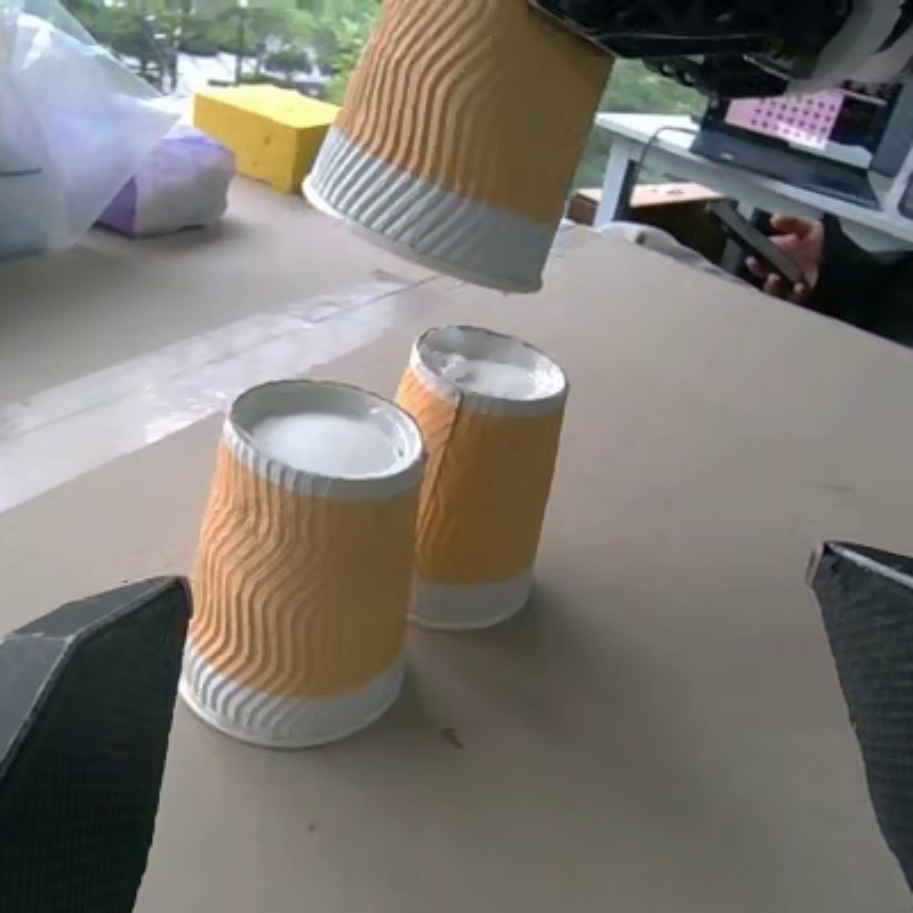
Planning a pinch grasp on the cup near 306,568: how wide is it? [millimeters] I'd say 57 mm.
